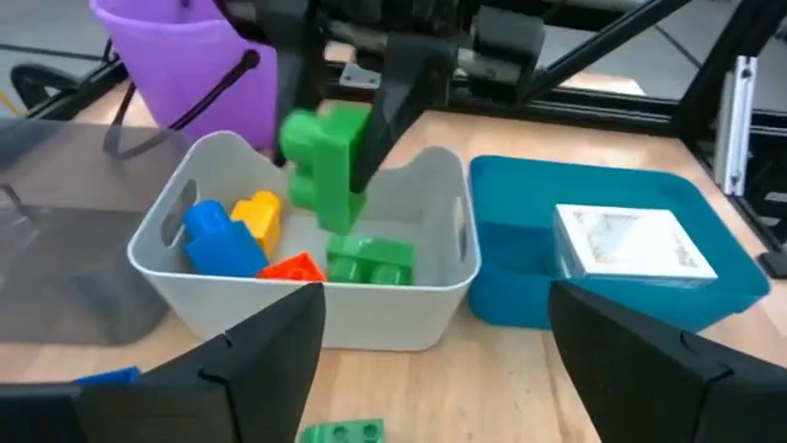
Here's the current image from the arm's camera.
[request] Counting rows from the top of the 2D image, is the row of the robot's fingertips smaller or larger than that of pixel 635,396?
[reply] The row number is smaller for the robot's fingertips.
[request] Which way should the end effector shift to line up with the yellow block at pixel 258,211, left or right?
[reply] Left, that's it.
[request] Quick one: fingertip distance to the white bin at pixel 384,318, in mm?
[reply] That's about 128 millimeters.
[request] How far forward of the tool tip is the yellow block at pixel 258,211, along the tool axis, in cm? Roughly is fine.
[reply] Around 20 centimeters forward.
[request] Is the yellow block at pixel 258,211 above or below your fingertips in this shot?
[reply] In the shot, the yellow block at pixel 258,211 is above the fingertips.
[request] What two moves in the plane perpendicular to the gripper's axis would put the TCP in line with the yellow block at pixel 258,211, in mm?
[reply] Move the gripper 118 millimeters left and 39 millimeters down.
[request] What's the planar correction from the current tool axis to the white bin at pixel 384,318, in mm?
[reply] The alignment correction needed for the white bin at pixel 384,318 in gripper coordinates is 18 millimeters left and 74 millimeters down.
